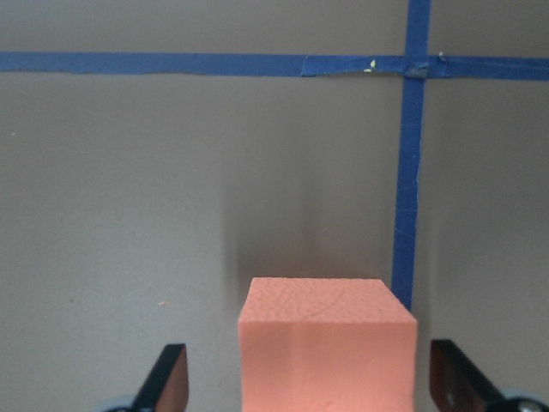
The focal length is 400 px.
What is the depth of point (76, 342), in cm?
19.2
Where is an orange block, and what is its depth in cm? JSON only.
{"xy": [328, 343], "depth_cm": 12.7}
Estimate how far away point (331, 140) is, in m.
0.182
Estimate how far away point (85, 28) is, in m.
0.181
